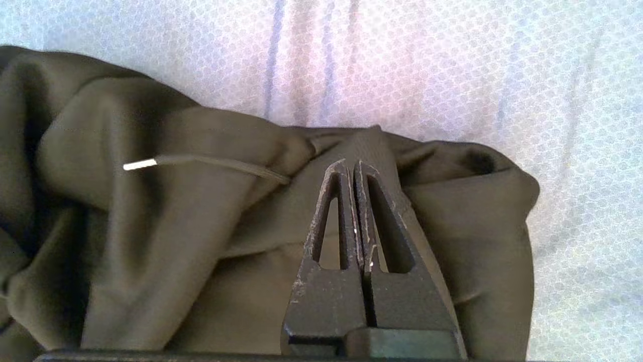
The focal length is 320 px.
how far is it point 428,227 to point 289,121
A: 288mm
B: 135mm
B: 135mm
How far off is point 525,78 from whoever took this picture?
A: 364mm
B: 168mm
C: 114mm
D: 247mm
D: 247mm
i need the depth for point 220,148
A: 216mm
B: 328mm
A: 216mm
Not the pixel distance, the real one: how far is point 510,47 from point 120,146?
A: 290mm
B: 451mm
A: 290mm
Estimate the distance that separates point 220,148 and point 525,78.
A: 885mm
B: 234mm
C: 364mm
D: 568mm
B: 234mm
